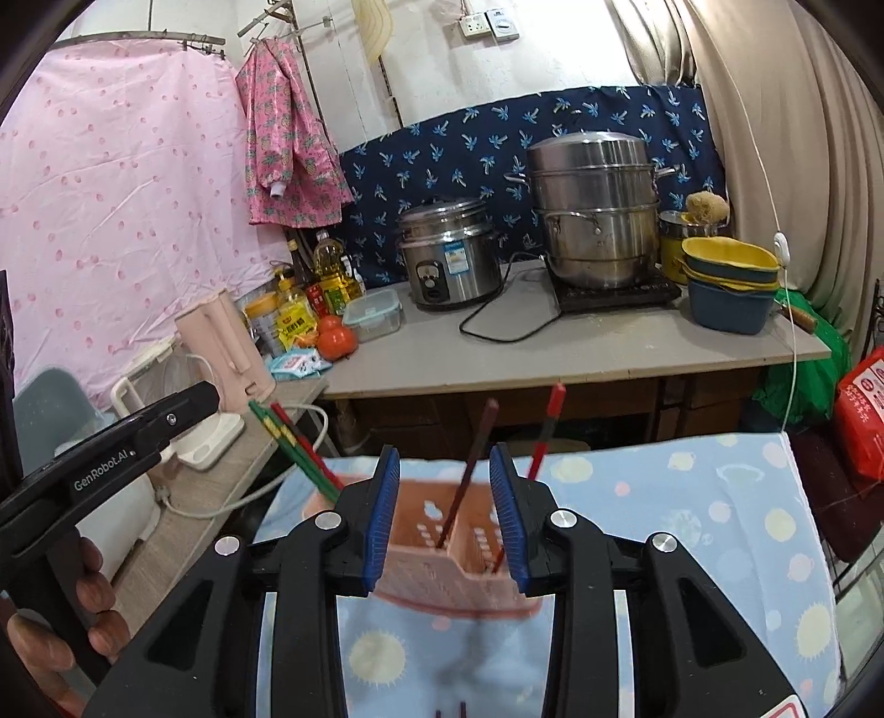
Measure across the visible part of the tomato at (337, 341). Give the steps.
Real size: about 9.4 cm
Endpoints: (318, 350), (355, 334)
Size in the image = sqrt((355 - 318)^2 + (350 - 334)^2) = 40 px
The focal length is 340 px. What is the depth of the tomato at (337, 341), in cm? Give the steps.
Depth = focal length * real size / size in the image = 340 * 9.4 / 40 = 79.9 cm
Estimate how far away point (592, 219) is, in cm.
55.7
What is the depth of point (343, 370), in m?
0.727
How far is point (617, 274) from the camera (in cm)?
62.1
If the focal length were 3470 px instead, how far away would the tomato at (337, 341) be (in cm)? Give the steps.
Depth = focal length * real size / size in the image = 3470 * 9.4 / 40 = 815.5 cm
